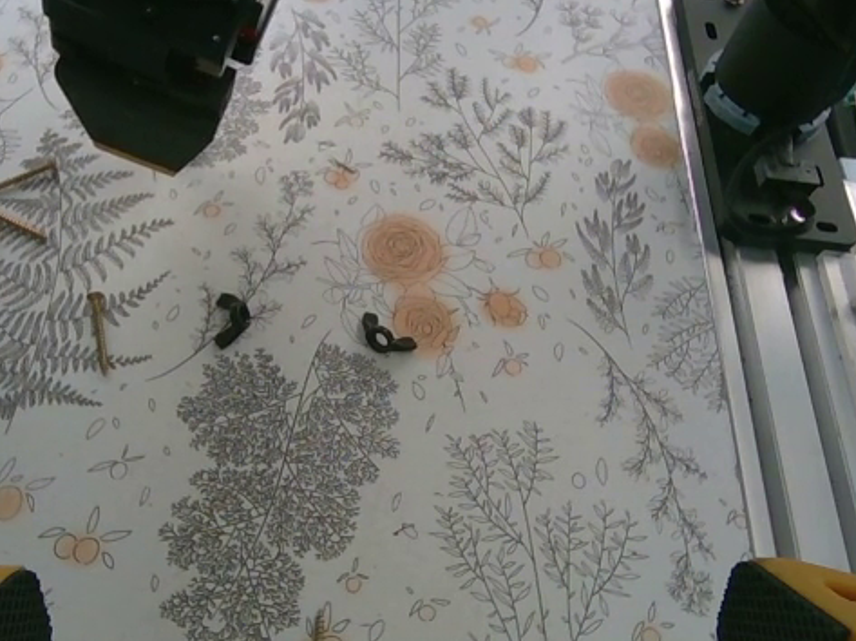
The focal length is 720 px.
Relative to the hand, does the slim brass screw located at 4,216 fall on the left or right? Left.
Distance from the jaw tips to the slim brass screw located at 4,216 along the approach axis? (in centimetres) 24.8 cm.
